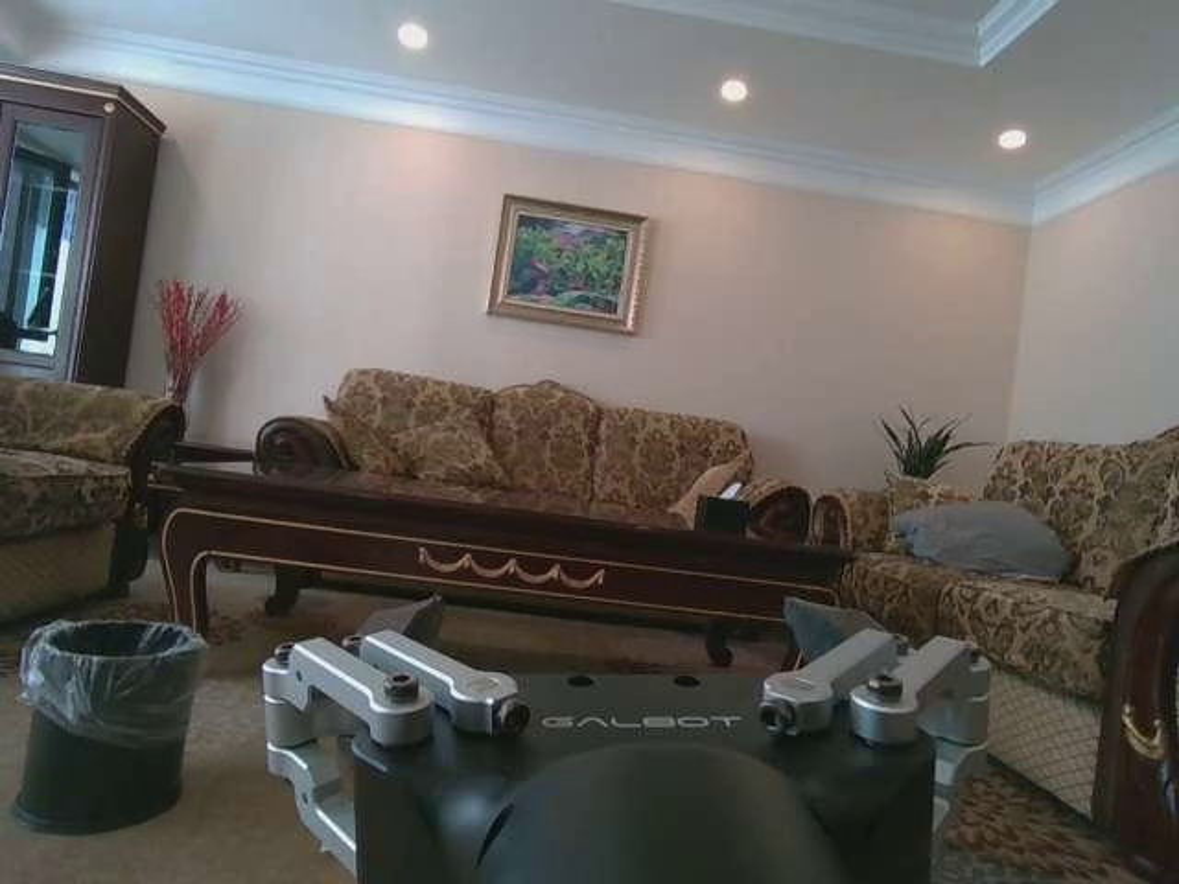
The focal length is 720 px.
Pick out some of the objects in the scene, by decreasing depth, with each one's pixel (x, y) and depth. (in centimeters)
- framed painting: [555, 262]; 388.8 cm
- green potted plant: [916, 450]; 373.6 cm
- red decorative branches: [194, 321]; 362.5 cm
- gold patterned cushion: [544, 433]; 356.9 cm
- gold patterned cushion: [645, 459]; 356.7 cm
- patterned brown sofa: [555, 446]; 356.3 cm
- gold patterned cushion: [395, 402]; 351.0 cm
- dark wooden cabinet: [78, 155]; 334.9 cm
- gold patterned cushion: [454, 450]; 331.2 cm
- gold patterned cushion: [715, 479]; 319.5 cm
- gold patterned cushion: [903, 492]; 266.4 cm
- grey pillow: [984, 536]; 229.0 cm
- gold patterned cushion: [76, 420]; 226.3 cm
- gold patterned cushion: [1108, 505]; 226.1 cm
- patterned brown sofa: [76, 461]; 204.3 cm
- gold patterned cushion: [41, 492]; 179.2 cm
- gold patterned cushion: [1056, 636]; 157.0 cm
- patterned brown sofa: [1062, 678]; 155.7 cm
- patterned brown rug: [233, 822]; 114.7 cm
- black trash can: [111, 700]; 106.1 cm

